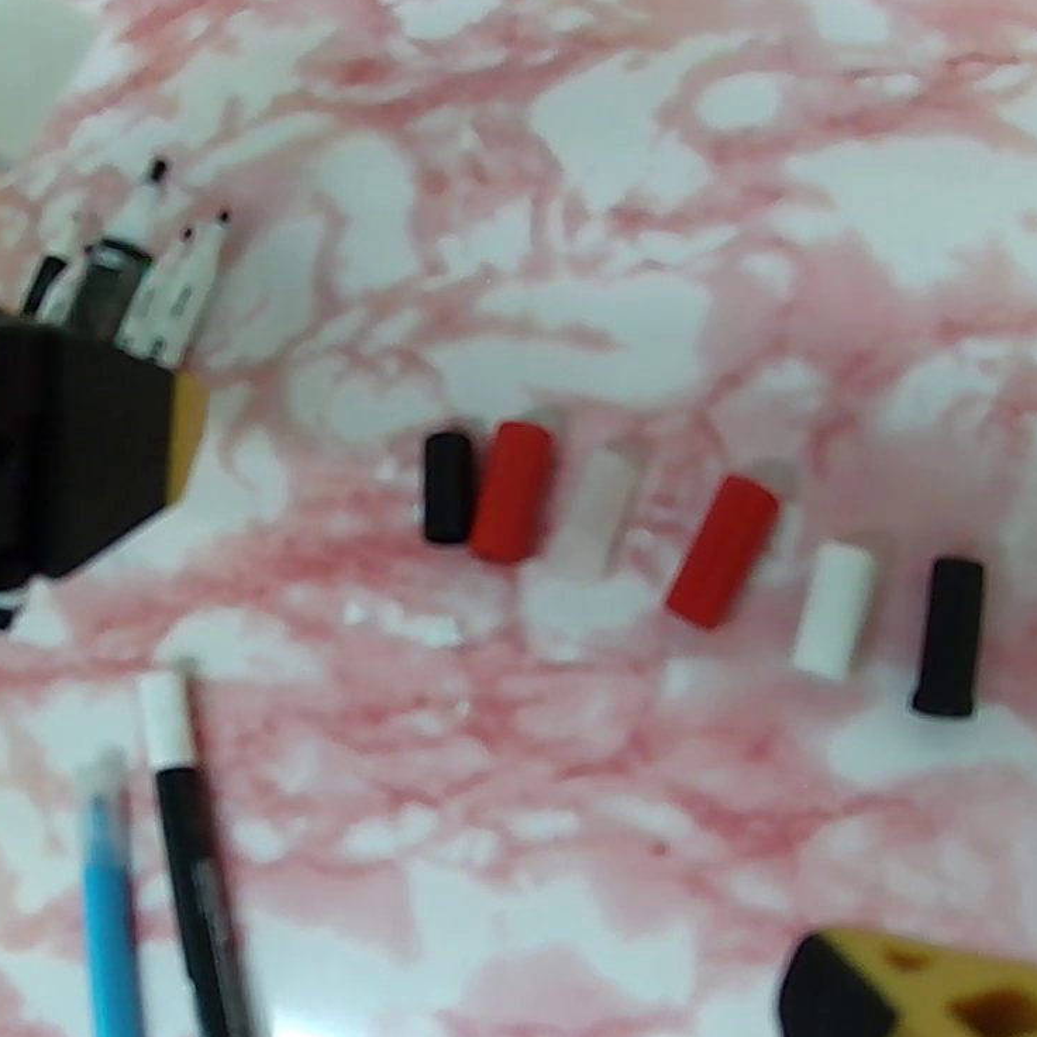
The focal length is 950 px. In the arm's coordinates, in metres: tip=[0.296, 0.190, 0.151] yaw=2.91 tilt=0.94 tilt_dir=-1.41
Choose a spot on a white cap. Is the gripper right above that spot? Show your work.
White cap: pixel (846, 578)
Spot straight below the gripper: (672, 932)
Gap right in the picture ≈ 0.053 m
Gap up in the picture ≈ 0.079 m
Picture right, in the arm's axes = (cos(yaw), sin(yaw)) = (cos(2.91), sin(2.91)) = (-0.973, 0.230)
Picture up, in the arm's axes = (-sin(yaw), cos(yaw)) = (-0.230, -0.973)
Move = gap right × picture right + gap up × picture up = 0.053 × (-0.973, 0.230) + 0.079 × (-0.230, -0.973) = (-0.070, -0.065) m
Goal = tip + move = (0.296, 0.190) + (-0.070, -0.065) = (0.226, 0.125) m
Length of the move = √((-0.070)² + (-0.065)²) = 0.096 m
Lined up (within 0.02 m)? 0.096 ≥ 0.02, so no
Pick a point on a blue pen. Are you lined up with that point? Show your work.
Blue pen: pixel (106, 782)
Spot straight below the gripper: (672, 932)
Gap right in the picture ≈ -0.188 m
Gap up in the picture ≈ 0.049 m
Picture right, in the arm's axes = (cos(yaw), sin(yaw)) = (cos(2.91), sin(2.91)) = (-0.973, 0.230)
Picture up, in the arm's axes = (-sin(yaw), cos(yaw)) = (-0.230, -0.973)
Move = gap right × picture right + gap up × picture up = -0.188 × (-0.973, 0.230) + 0.049 × (-0.230, -0.973) = (0.172, -0.091) m
Goal = tip + move = (0.296, 0.190) + (0.172, -0.091) = (0.468, 0.099) m
Length of the move = √(0.172² + (-0.091)²) = 0.195 m
Lined up (within 0.02 m)? 0.195 ≥ 0.02, so no
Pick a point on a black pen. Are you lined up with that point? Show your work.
Black pen: pixel (200, 893)
Spot straight below the gripper: (672, 932)
Gap right in the picture ≈ -0.138 m
Gap up in the picture ≈ 0.013 m
Picture right, in the arm's axes = (cos(yaw), sin(yaw)) = (cos(2.91), sin(2.91)) = (-0.973, 0.230)
Picture up, in the arm's axes = (-sin(yaw), cos(yaw)) = (-0.230, -0.973)
Move = gap right × picture right + gap up × picture up = -0.138 × (-0.973, 0.230) + 0.013 × (-0.230, -0.973) = (0.131, -0.044) m
Goal = tip + move = (0.296, 0.190) + (0.131, -0.044) = (0.427, 0.146) m
Length of the move = √(0.131² + (-0.044)²) = 0.138 m
Lined up (within 0.02 m)? 0.138 ≥ 0.02, so no
